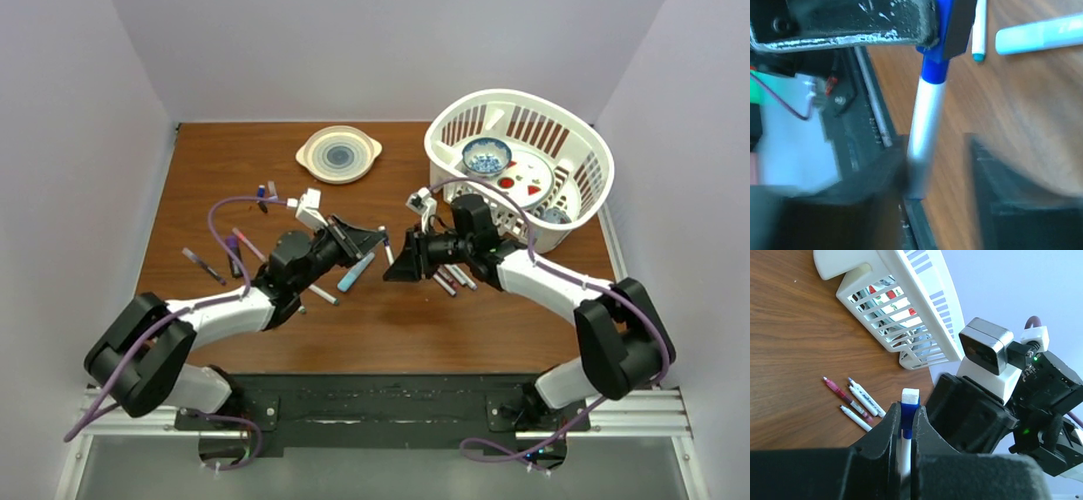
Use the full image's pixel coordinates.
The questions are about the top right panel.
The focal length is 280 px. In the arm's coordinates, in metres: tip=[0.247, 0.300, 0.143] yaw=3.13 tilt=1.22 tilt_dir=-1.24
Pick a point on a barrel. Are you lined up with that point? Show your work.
Barrel: at (924, 124)
Going straight down, the gripper lands at: (1037, 149)
Gap right in the image ≈ 0.028 m (as if seen from straight overhead; perspective puts the point's pixel left of the landing spot)
Gap up in the image ≈ 0.001 m
Image right, in the arm's axes = (cos(yaw), sin(yaw)) = (cos(3.13), sin(3.13)) = (-1.000, 0.012)
Image up, in the arm's axes = (-sin(yaw), cos(yaw)) = (-0.012, -1.000)
Move = gap right * image right + gap up * image up = 0.028 * (-1.000, 0.012) + 0.001 * (-0.012, -1.000) = (-0.028, -0.001) m
Target = tip + move = (0.247, 0.300) + (-0.028, -0.001) = (0.219, 0.299) m
Distance to move = sqrt((-0.028)^2 + (-0.001)^2) = 0.028 m
Lined up (within 0.02 m)? 0.028 >= 0.02, so no
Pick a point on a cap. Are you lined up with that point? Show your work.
Cap: at (949, 15)
Going straight down, the gripper lands at: (1037, 149)
Gap right in the image ≈ 0.056 m (as if seen from straight overhead; perspective puts the point's pixel left of the landing spot)
Gap up in the image ≈ 0.027 m
Image right, in the arm's axes = (cos(yaw), sin(yaw)) = (cos(3.13), sin(3.13)) = (-1.000, 0.012)
Image up, in the arm's axes = (-sin(yaw), cos(yaw)) = (-0.012, -1.000)
Move = gap right * image right + gap up * image up = 0.056 * (-1.000, 0.012) + 0.027 * (-0.012, -1.000) = (-0.056, -0.026) m
Target = tip + move = (0.247, 0.300) + (-0.056, -0.026) = (0.191, 0.274) m
Distance to move = sqrt((-0.056)^2 + (-0.026)^2) = 0.062 m
Lined up (within 0.02 m)? 0.062 >= 0.02, so no
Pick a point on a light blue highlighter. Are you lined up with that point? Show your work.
Light blue highlighter: at (1074, 27)
Going straight down, the gripper lands at: (1037, 149)
Gap right in the image ≈ 0.045 m
Gap up in the image ≈ 0.094 m
Image right, in the arm's axes = (cos(yaw), sin(yaw)) = (cos(3.13), sin(3.13)) = (-1.000, 0.012)
Image up, in the arm's axes = (-sin(yaw), cos(yaw)) = (-0.012, -1.000)
Move = gap right * image right + gap up * image up = 0.045 * (-1.000, 0.012) + 0.094 * (-0.012, -1.000) = (-0.046, -0.093) m
Target = tip + move = (0.247, 0.300) + (-0.046, -0.093) = (0.201, 0.207) m
Distance to move = sqrt((-0.046)^2 + (-0.093)^2) = 0.104 m
Lined up (within 0.02 m)? 0.104 >= 0.02, so no
